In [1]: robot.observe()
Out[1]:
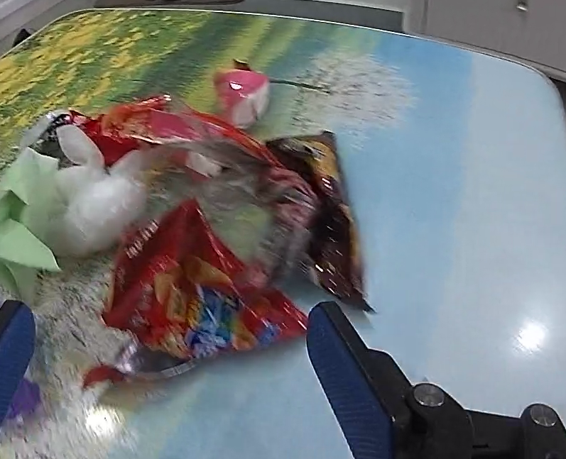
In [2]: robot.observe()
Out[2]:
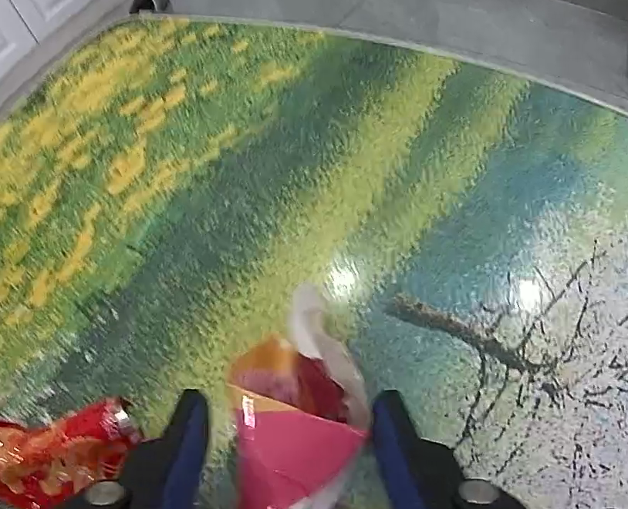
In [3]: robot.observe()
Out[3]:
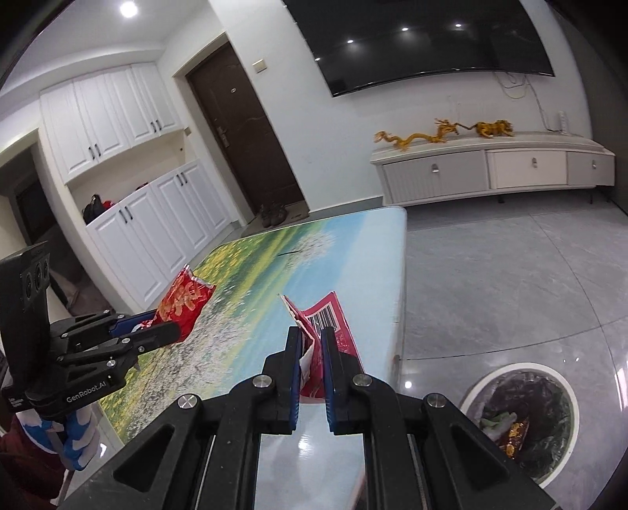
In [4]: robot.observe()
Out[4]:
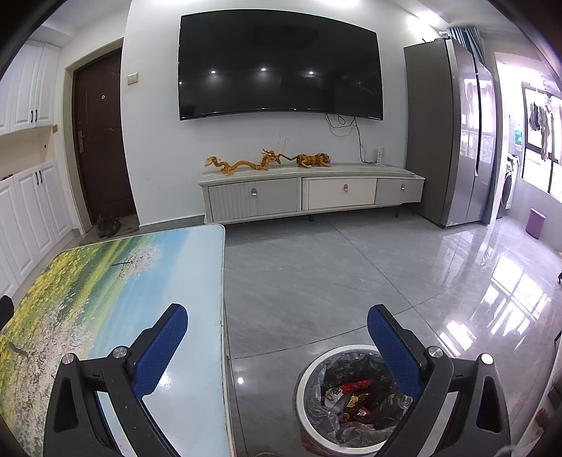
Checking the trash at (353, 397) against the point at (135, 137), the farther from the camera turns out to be the point at (135, 137).
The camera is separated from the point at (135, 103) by 40.8 inches.
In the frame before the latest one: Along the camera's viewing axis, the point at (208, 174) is 90.0 inches out.
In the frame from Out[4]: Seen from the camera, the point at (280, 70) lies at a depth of 44.1 inches.
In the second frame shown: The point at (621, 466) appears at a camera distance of 3.9 inches.
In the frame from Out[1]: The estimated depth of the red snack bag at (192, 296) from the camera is 6.7 inches.
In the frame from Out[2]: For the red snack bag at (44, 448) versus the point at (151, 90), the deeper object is the point at (151, 90).
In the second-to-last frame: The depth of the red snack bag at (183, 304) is 7.0 inches.
